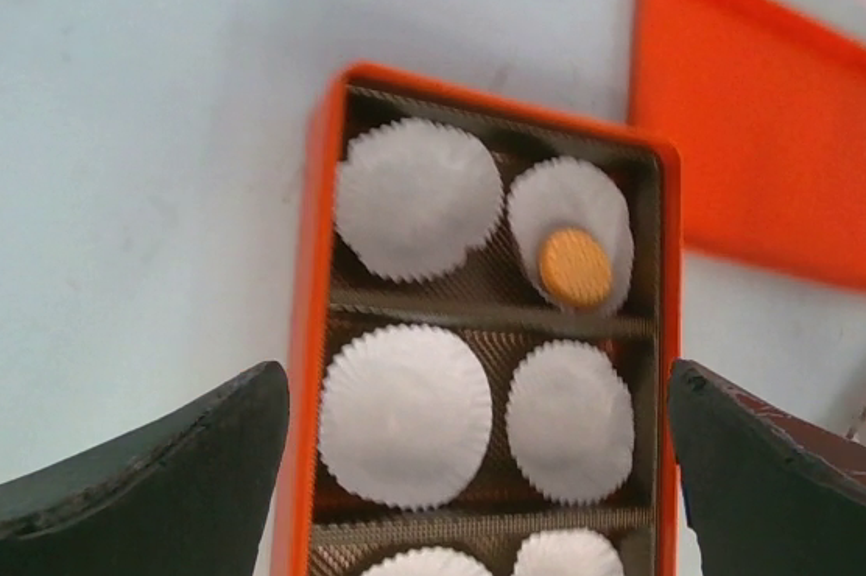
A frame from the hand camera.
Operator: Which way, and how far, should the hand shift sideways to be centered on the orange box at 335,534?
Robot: Approximately 0.067 m left.
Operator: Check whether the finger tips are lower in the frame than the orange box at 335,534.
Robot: No.
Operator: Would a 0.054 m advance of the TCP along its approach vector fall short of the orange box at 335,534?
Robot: No
